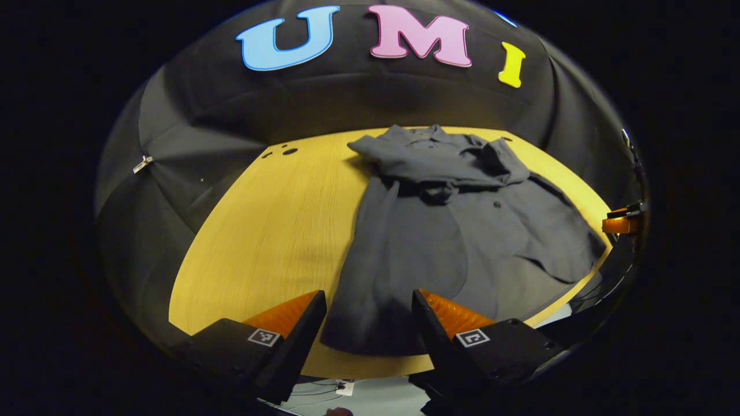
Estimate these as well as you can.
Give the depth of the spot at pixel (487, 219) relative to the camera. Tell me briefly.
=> It's about 24 centimeters away.
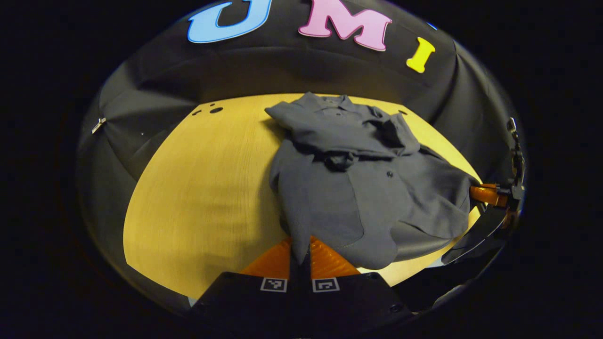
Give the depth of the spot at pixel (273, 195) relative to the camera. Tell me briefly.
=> It's about 23 centimeters away.
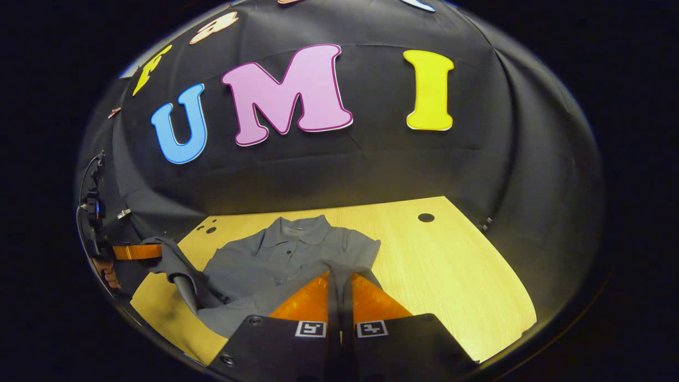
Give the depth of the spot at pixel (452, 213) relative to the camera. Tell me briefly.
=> It's about 52 centimeters away.
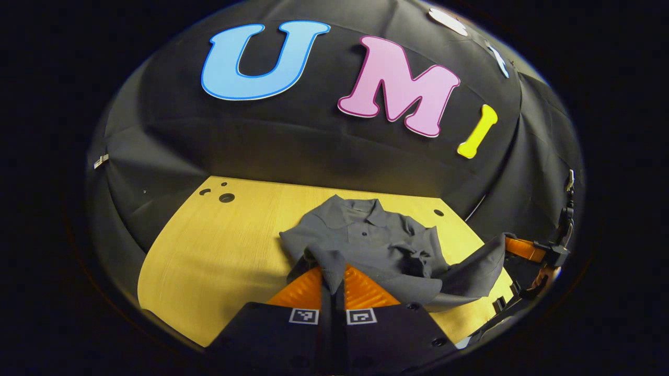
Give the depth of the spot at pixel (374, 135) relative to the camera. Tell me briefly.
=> It's about 48 centimeters away.
